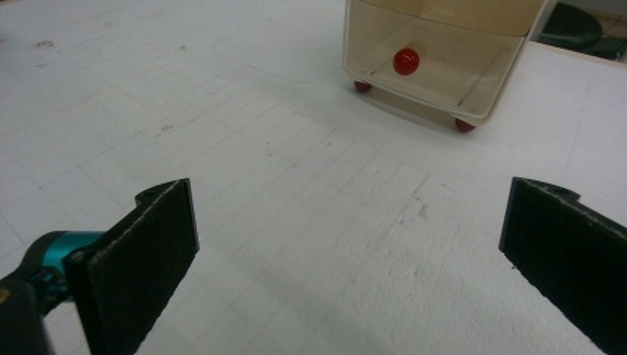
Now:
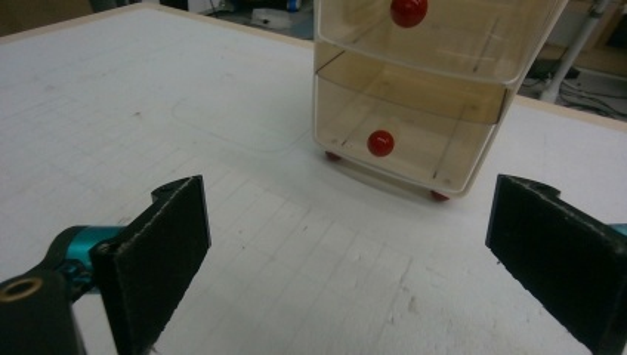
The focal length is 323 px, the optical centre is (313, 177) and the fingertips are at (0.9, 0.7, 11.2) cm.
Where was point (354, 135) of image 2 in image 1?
[383, 67]
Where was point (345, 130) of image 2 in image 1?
[375, 63]
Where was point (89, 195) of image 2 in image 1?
[138, 107]
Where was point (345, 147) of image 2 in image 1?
[373, 76]
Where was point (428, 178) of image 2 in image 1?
[452, 105]
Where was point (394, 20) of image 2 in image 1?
out of view
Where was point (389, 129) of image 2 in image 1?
[416, 49]
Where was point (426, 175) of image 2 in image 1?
[451, 103]
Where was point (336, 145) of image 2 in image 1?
[365, 75]
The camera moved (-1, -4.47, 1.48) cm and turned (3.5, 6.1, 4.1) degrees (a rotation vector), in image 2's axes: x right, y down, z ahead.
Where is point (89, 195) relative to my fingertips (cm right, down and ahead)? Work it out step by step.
Match in image 1: (138, 107)
Lens distortion: small
Without the rotation = (138, 107) rotated by (-3.5, -6.1, -4.1) degrees = (89, 138)
Shift in y = 138 - 195 = -57 px
Pixels from centre = 138 - 177 = -39 px
Depth = (focal length · move down - pixels from centre · move ahead) / shift = (323 · (-4.47) - (-39) · 1.48) / (-57) = (-1443.81 - (-57.72)) / (-57) = -1386.09 / (-57) = 24.3 cm
Right of the camera = (x - centre x) · depth / focal length = (89 - 313) · 24.3 / 323 = -16.9 cm
Down from the camera = (y - centre y) · depth / focal length = (195 - 177) · 24.3 / 323 = 1.4 cm
From the fingertips = (right, down, depth) - fingertips = (-16.9, 1.4, 24.3) - (0.9, 0.7, 11.2) = (-17.8, 0.7, 13.1) cm
Between the fingers? no
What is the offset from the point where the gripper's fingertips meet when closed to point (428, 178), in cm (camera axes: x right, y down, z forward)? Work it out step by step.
Match in image 1: (452, 105)
Lens distortion: small
Without the rotation = (452, 105) rotated by (-3.5, -6.1, -4.1) degrees = (407, 120)
Shift in y = 120 - 178 = -58 px
Pixels from centre = 120 - 177 = -57 px
Depth = (focal length · move down - pixels from centre · move ahead) / shift = (323 · (-4.47) - (-57) · 1.48) / (-58) = (-1443.81 - (-84.36)) / (-58) = -1359.45 / (-58) = 23.4 cm
Right of the camera = (x - centre x) · depth / focal length = (428 - 313) · 23.4 / 323 = 8.3 cm
Down from the camera = (y - centre y) · depth / focal length = (178 - 177) · 23.4 / 323 = 0.1 cm
From the fingertips = (right, down, depth) - fingertips = (8.3, 0.1, 23.4) - (0.9, 0.7, 11.2) = (7.4, -0.6, 12.2) cm
Between the fingers? no
